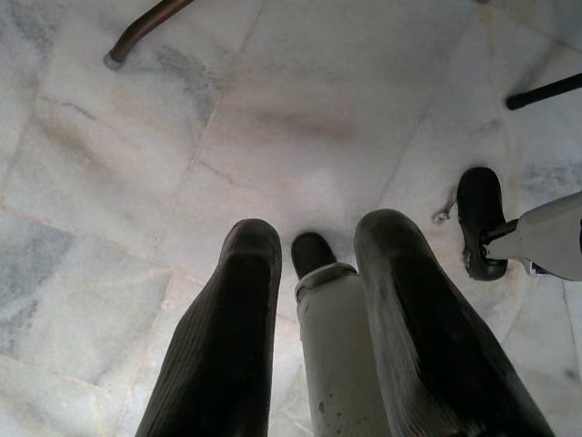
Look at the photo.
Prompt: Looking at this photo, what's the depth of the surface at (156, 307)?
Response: 64.5 centimetres.

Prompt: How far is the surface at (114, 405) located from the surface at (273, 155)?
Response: 53.1 centimetres.

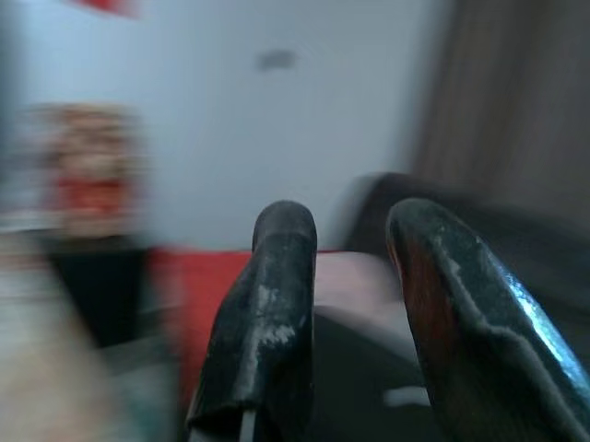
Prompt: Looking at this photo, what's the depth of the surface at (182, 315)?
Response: 81.9 centimetres.

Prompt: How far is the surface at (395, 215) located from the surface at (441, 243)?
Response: 2.7 centimetres.

